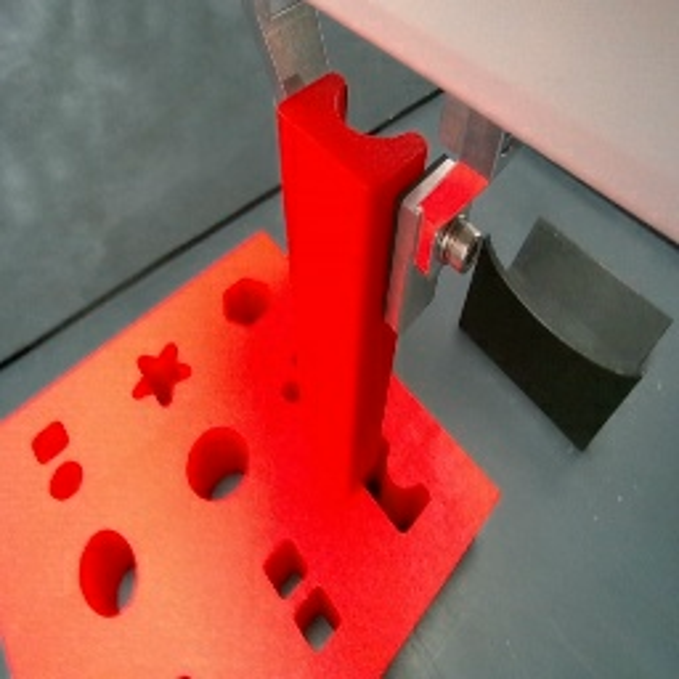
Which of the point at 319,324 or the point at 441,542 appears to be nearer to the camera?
the point at 319,324

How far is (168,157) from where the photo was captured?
38.2 cm

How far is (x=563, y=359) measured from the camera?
0.939 feet

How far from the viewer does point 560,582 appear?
0.864ft

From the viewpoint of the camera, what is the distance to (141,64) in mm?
367

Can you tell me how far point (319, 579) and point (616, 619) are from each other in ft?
0.62

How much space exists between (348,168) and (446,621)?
22.5 centimetres

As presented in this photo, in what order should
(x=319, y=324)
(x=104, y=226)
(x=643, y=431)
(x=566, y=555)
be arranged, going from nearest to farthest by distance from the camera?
1. (x=319, y=324)
2. (x=566, y=555)
3. (x=643, y=431)
4. (x=104, y=226)

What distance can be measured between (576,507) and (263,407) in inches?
8.73

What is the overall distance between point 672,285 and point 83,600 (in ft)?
1.64

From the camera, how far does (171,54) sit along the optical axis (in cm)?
37.7

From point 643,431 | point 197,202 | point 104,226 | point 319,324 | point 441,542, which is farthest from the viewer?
point 197,202

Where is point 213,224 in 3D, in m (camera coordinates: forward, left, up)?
(0.405, 0.115, 0.087)

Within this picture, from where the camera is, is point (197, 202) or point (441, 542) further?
point (197, 202)

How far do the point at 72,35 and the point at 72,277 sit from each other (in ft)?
0.49

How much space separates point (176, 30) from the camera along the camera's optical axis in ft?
1.24

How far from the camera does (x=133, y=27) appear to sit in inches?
14.25

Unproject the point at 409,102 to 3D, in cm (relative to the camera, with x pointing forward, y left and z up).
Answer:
(50.8, -9.6, 22.1)

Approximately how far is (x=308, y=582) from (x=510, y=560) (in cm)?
14.0

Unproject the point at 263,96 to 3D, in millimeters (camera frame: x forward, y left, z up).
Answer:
(421, 69, 187)

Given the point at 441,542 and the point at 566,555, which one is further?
the point at 566,555

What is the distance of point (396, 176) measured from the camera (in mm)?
110

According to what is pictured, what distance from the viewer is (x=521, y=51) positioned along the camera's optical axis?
6.5 cm
